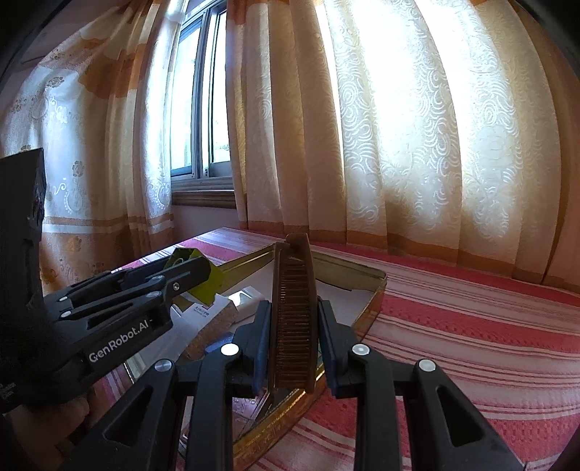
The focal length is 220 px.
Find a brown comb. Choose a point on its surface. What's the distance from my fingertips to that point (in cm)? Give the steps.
Where the fingertips would meet: at (294, 310), depth ~ 12.9 cm
Brown comb: at (294, 317), depth ~ 11.1 cm
Forward = object depth - fingertip depth = 11.1 - 12.9 = -1.8 cm
Right of the fingertips ~ 0.0 cm
Down from the fingertips ~ -0.1 cm
Straight-line distance = sqrt(forward**2 + right**2 + down**2) = sqrt((-1.8)**2 + 0.0**2 + (-0.1)**2) = 1.8 cm
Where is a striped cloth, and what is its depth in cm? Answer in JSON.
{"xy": [438, 304], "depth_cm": 27.1}
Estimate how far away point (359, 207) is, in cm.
43.7
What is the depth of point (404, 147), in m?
0.370
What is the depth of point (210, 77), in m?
0.702
